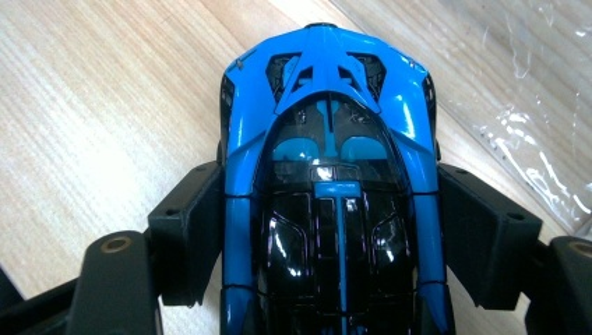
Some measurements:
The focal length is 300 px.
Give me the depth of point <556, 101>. Looks like 4.7 in.
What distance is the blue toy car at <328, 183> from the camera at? About 2.7 in.
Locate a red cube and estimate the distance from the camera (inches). I can't answer that: there isn't a red cube in the photo.
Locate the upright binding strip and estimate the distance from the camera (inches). The camera can't see the upright binding strip from here.
